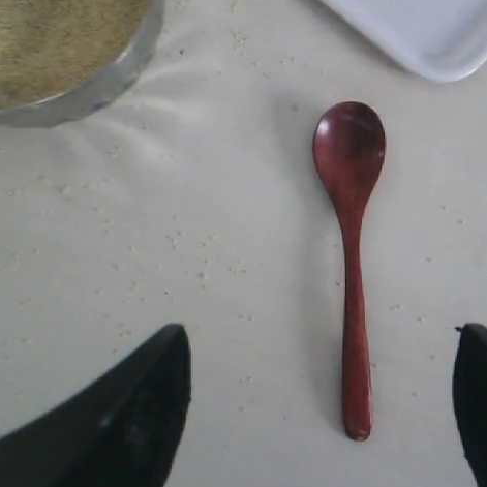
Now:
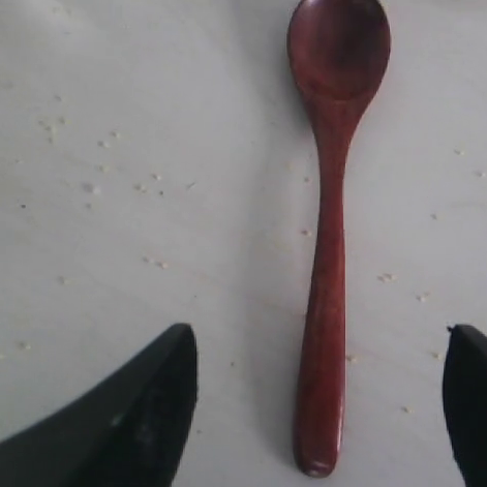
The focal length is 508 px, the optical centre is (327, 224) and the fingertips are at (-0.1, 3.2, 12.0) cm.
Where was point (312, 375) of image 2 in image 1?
[350, 378]
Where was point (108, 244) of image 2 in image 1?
[217, 309]
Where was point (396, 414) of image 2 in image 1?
[408, 398]
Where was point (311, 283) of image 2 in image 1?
[344, 318]
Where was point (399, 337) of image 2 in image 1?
[407, 347]
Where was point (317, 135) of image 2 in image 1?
[339, 215]
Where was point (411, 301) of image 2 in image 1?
[414, 322]
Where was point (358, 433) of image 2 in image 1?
[385, 412]
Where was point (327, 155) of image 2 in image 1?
[346, 228]
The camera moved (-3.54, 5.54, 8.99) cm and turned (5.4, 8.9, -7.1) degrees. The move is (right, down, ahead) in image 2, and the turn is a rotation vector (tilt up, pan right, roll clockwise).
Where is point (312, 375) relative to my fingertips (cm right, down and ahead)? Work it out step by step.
In image 1: (350, 378)
Lens distortion: small
Without the rotation = (350, 378) rotated by (-5.4, -8.9, 7.1) degrees = (247, 430)
Parallax in x = 247 - 312 = -65 px
Pixels from centre = 247 - 327 = -80 px
Depth = (focal length * move right - pixels from centre * move ahead) / parallax = (508 * (-3.54) - (-80) * 8.99) / (-65) = (-1798.32 - (-719.2)) / (-65) = -1079.12 / (-65) = 16.6 cm
Right of the camera = (x - centre x) * depth / focal length = (312 - 327) * 16.6 / 508 = -0.5 cm
Down from the camera = (y - centre y) * depth / focal length = (375 - 224) * 16.6 / 508 = 4.9 cm
Offset = (right, down, depth) - fingertips = (-0.5, 4.9, 16.6) - (-0.1, 3.2, 12.0) = (-0.4, 1.7, 4.6) cm
Between the fingers? no
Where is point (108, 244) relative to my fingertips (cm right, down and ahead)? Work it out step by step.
In image 1: (217, 309)
Lens distortion: small
Without the rotation = (217, 309) rotated by (-5.4, -8.9, 7.1) degrees = (114, 344)
Parallax in y = 344 - 244 = 100 px
Pixels from centre = 344 - 224 = 120 px
Depth = (focal length * move down - pixels from centre * move ahead) / parallax = (508 * 5.54 - 120 * 8.99) / 100 = (2814.32 - 1078.8) / 100 = 1735.52 / 100 = 17.4 cm
Right of the camera = (x - centre x) * depth / focal length = (108 - 327) * 17.4 / 508 = -7.5 cm
Down from the camera = (y - centre y) * depth / focal length = (244 - 224) * 17.4 / 508 = 0.7 cm
Offset = (right, down, depth) - fingertips = (-7.5, 0.7, 17.4) - (-0.1, 3.2, 12.0) = (-7.4, -2.5, 5.4) cm
Between the fingers? no
